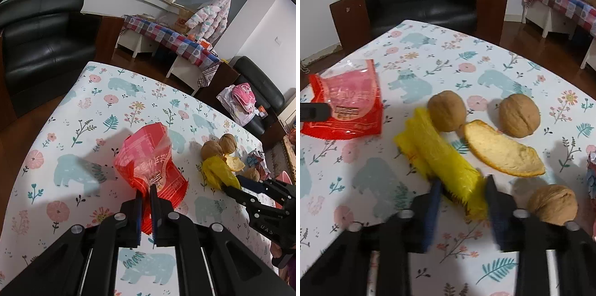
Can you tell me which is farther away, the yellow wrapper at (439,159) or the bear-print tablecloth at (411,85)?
bear-print tablecloth
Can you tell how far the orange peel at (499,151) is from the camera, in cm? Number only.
13.5
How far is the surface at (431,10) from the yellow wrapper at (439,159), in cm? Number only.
95.6
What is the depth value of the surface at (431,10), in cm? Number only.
72.2
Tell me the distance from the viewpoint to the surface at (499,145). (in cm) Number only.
13.7
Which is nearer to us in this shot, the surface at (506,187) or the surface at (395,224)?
surface at (395,224)
